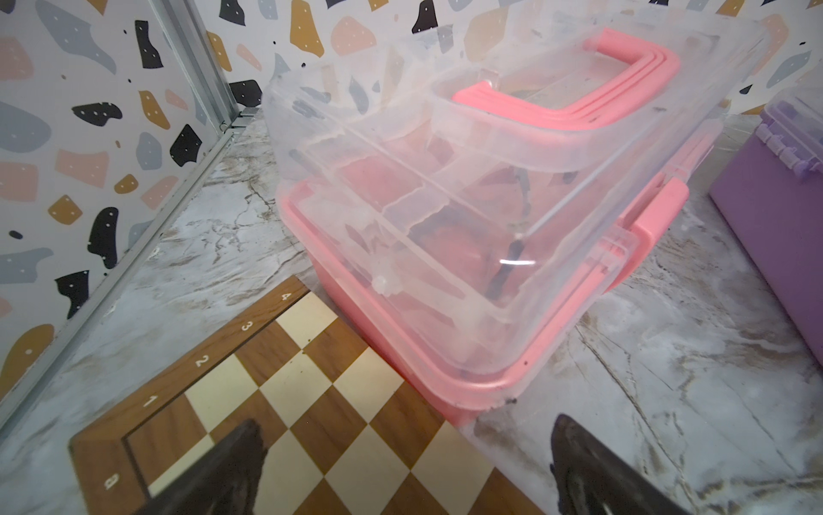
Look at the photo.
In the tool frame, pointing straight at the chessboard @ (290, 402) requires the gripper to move down.
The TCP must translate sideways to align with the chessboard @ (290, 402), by 56 millimeters left.
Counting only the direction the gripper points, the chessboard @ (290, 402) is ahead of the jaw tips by 34 millimeters.
